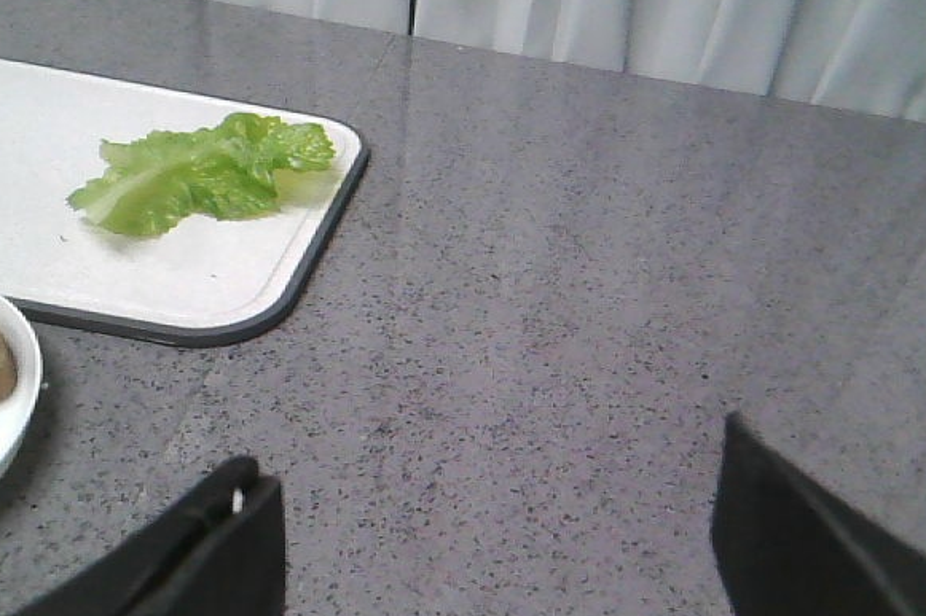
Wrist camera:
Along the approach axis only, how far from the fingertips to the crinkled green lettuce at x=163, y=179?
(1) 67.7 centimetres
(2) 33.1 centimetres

2

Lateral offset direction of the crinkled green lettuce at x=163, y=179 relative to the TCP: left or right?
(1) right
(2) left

2

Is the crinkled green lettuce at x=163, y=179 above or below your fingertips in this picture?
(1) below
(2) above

2

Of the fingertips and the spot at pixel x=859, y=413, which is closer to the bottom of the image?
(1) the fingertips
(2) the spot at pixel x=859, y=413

1

